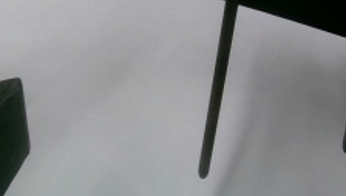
> what depth is point [37, 85] at
(Unit: m) Just the number.
0.285
> In this image, which is closer: point [317, 111] or point [26, 190]?
point [26, 190]
> Range to point [40, 60] (m)? Just the number.
0.314
> Tell me the distance between the camera and point [341, 95]. (Unit: m) Just the number.
0.371
> What distance is point [133, 56] from the camera at (m)? Just the number.
0.353
